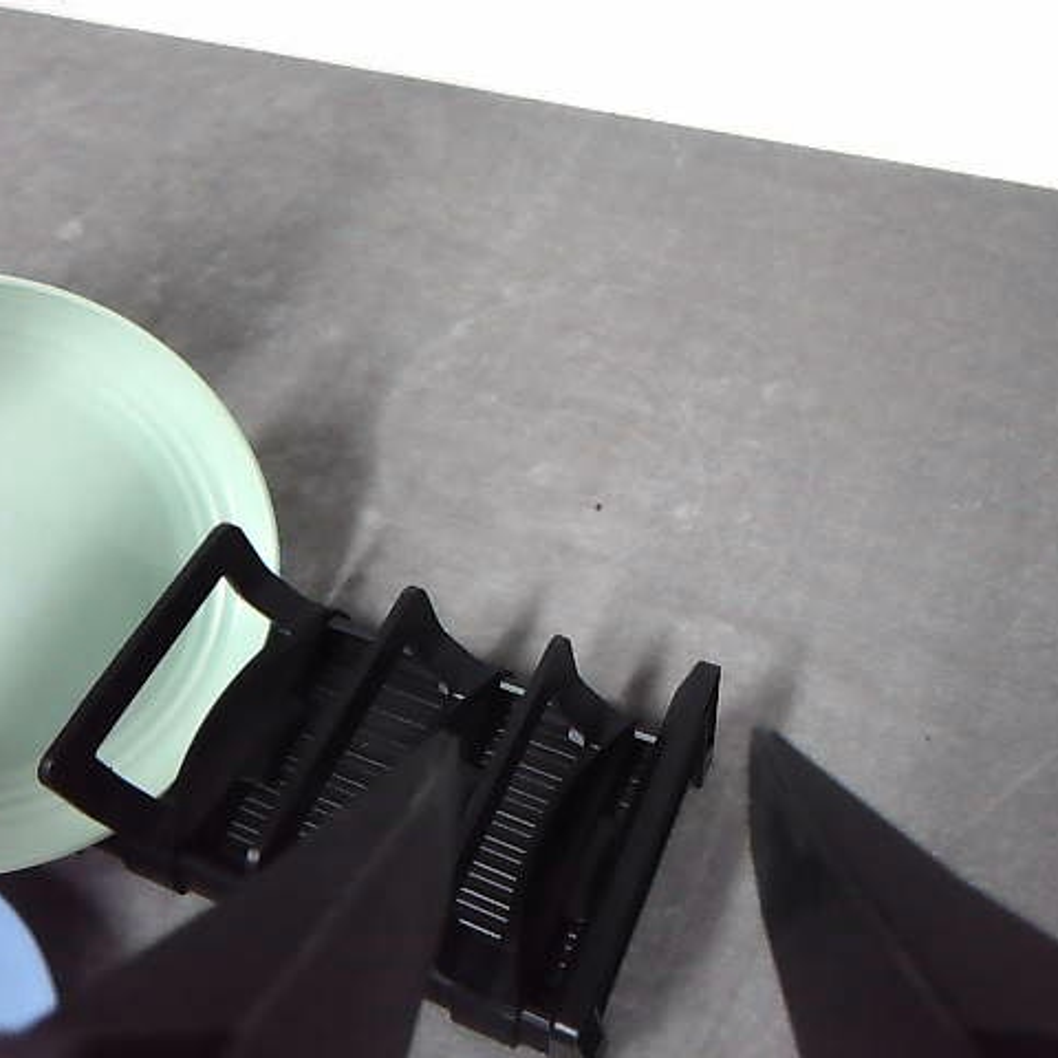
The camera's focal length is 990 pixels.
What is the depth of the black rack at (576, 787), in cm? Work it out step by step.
Actual size ~ 18.8 cm
Edge pixels: (112, 663), (653, 871)
Apparent size = sqrt((653 - 112)**2 + (871 - 663)**2) = 580 px
Depth = focal length * actual size / apparent size = 990 * 18.8 / 580 = 32.1 cm
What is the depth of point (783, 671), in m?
0.398
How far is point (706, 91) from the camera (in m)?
0.596
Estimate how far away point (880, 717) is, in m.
0.385
